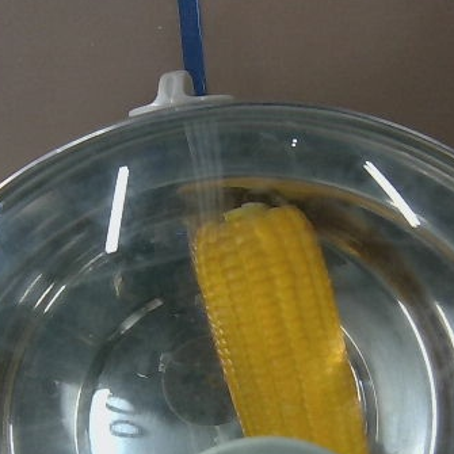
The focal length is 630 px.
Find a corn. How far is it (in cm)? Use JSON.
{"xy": [260, 264], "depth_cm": 22.0}
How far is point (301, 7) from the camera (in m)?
0.306
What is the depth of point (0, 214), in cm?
18.2
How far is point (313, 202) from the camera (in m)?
0.213
